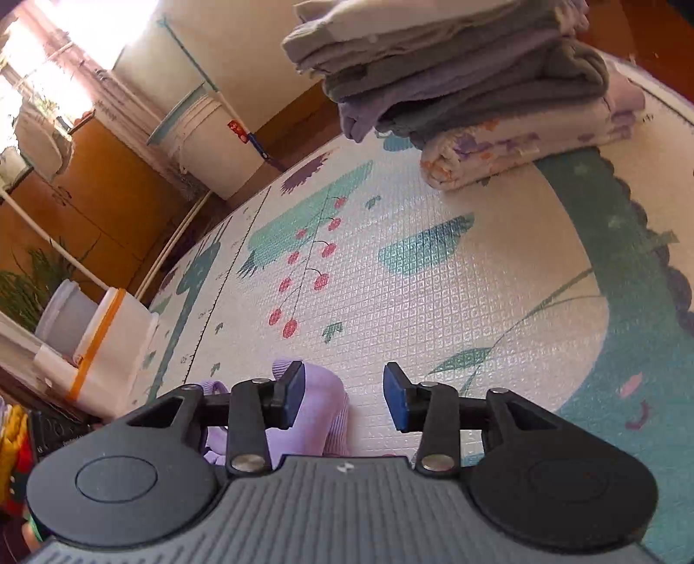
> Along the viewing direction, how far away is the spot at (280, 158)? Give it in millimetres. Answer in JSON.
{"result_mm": 1022}
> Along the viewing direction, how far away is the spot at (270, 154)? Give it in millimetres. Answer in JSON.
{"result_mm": 1244}
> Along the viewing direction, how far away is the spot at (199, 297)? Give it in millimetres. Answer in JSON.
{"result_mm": 691}
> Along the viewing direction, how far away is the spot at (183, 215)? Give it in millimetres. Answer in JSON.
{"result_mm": 1700}
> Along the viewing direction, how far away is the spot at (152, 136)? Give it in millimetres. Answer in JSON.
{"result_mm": 1022}
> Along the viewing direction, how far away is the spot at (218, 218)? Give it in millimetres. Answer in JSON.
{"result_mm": 1120}
